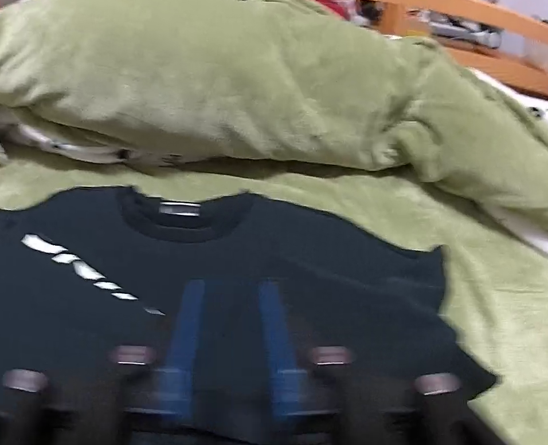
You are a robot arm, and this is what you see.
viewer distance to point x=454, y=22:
1477 mm
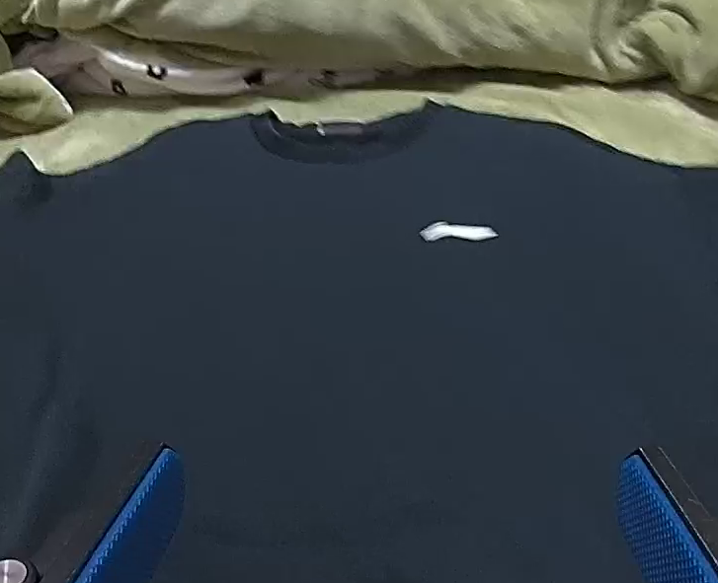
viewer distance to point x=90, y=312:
378 mm
